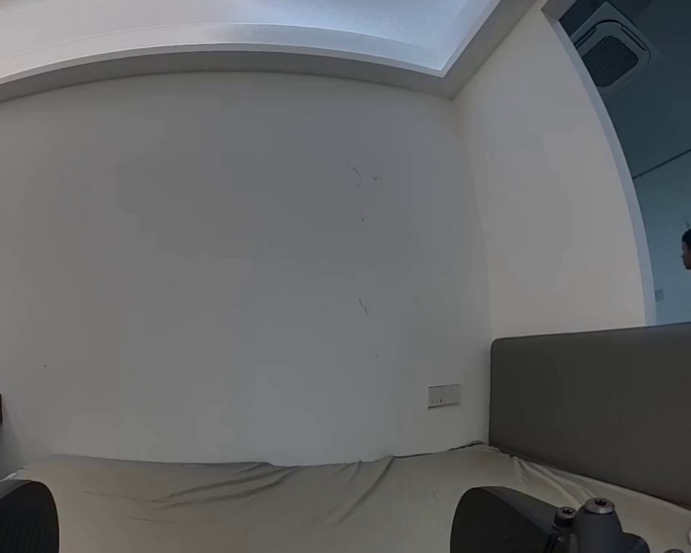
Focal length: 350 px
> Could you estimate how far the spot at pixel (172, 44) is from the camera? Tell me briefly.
4.5 feet, roughly.
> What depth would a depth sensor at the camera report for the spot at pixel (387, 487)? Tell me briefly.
Close to 3.5 feet.
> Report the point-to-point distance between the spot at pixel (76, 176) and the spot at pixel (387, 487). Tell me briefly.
Best guess: 6.0 feet.
